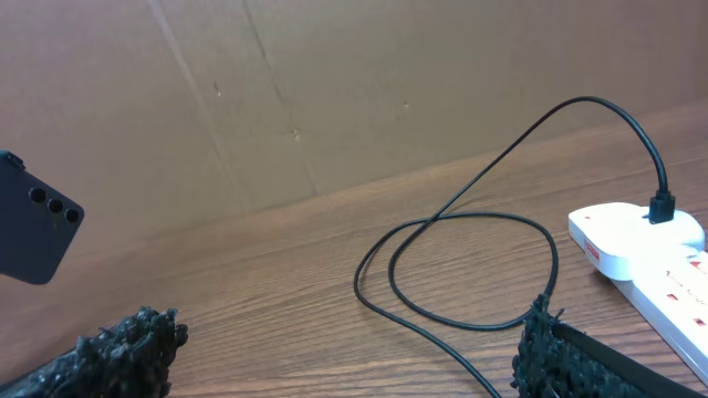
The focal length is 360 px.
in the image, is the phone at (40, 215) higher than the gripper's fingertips Yes.
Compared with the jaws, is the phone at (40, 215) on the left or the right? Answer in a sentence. For the phone at (40, 215), it's left.
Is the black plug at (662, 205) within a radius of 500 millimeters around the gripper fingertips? Yes.
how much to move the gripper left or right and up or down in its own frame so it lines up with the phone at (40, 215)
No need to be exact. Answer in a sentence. To center the phone at (40, 215) on the tool axis, the gripper moves 260 millimeters left and 65 millimeters down.
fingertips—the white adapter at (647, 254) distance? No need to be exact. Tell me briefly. Around 272 millimeters, I'd say.
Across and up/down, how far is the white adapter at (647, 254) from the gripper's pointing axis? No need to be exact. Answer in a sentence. Move the gripper 216 millimeters right and 74 millimeters down.
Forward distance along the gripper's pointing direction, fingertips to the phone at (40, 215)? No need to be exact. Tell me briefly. Approx. 190 millimeters.
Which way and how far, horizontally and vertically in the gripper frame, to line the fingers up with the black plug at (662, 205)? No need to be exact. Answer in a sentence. To center the black plug at (662, 205) on the tool axis, the gripper moves 225 millimeters right and 41 millimeters down.
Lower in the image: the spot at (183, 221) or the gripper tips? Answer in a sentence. The gripper tips are lower in the image.
